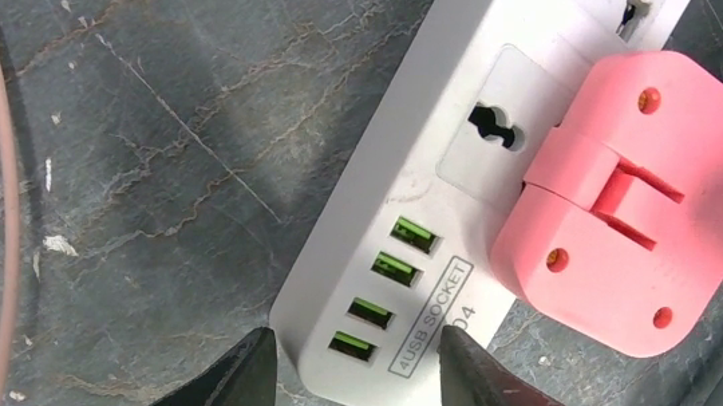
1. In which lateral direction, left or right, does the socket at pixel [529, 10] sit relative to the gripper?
right
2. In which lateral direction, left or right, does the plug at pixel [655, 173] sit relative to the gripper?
right
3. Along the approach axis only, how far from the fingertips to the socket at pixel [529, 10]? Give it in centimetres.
4.7 cm
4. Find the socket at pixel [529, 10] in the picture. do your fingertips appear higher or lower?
lower
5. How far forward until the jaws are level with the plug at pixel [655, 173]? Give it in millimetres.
19 mm
